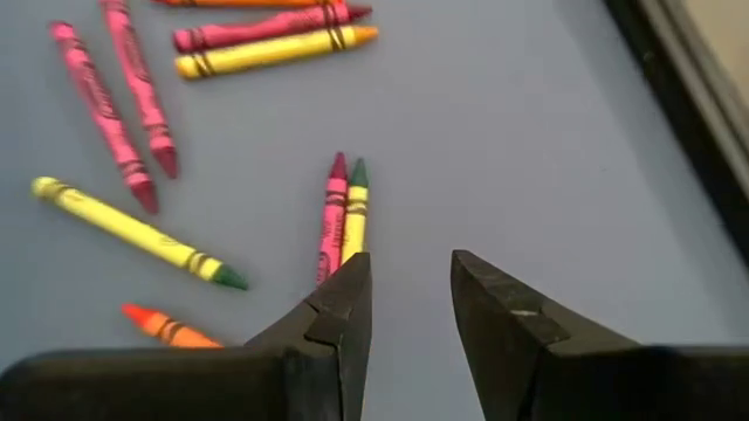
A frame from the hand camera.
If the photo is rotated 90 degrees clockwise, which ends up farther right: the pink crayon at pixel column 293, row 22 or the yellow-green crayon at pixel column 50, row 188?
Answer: The pink crayon
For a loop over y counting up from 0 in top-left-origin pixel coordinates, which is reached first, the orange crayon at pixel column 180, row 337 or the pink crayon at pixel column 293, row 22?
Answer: The pink crayon
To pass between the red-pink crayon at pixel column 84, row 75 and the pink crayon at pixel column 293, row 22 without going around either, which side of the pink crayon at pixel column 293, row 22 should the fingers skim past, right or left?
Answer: Left
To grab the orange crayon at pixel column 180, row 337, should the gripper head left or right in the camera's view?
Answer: Left
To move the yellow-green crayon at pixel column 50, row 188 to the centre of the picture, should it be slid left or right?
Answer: Right
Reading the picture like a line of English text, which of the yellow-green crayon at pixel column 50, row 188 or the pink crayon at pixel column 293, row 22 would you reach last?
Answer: The pink crayon
